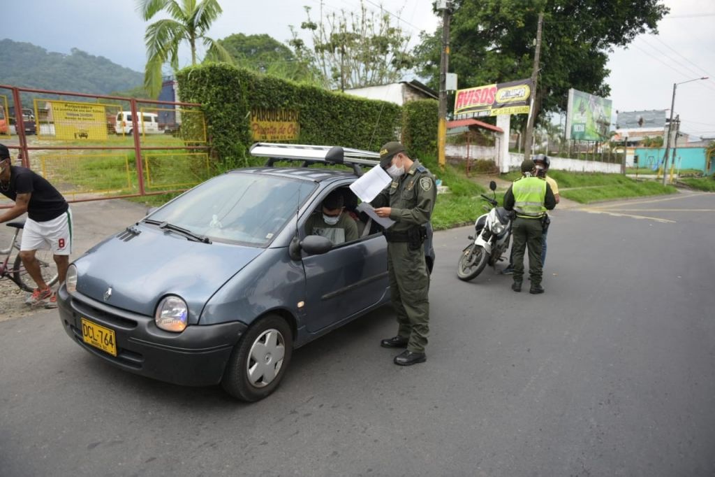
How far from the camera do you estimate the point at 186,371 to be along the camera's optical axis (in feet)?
9.02

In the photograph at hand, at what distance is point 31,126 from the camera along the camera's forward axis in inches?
299

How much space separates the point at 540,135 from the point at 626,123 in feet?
118

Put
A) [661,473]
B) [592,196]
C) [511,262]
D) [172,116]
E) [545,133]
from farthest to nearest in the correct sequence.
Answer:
[545,133]
[592,196]
[172,116]
[511,262]
[661,473]

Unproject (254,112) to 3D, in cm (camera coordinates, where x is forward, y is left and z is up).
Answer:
(1113, 248, 301)

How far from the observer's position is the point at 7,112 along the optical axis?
7195 mm

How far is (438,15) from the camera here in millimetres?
29359

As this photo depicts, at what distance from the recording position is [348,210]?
14.2 feet

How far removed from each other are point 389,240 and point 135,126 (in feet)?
23.9

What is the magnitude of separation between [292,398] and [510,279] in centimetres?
437

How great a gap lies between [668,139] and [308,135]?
3337 cm

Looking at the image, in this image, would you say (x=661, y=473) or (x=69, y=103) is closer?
(x=661, y=473)

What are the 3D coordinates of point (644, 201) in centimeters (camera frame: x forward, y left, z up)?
(2397, -1484, 190)

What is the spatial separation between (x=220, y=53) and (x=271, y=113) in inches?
149

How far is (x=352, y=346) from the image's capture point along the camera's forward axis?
13.5 ft

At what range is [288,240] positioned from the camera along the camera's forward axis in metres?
3.34

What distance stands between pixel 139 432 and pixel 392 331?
2419 mm

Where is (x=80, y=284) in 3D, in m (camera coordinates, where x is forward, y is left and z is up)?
(3.12, 1.86, -0.31)

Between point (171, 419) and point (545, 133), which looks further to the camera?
point (545, 133)

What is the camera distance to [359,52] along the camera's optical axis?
26875 millimetres

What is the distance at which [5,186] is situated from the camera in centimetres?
430

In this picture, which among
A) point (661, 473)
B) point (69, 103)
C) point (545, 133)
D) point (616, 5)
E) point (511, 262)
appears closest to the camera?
point (661, 473)

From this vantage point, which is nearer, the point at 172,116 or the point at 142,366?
the point at 142,366
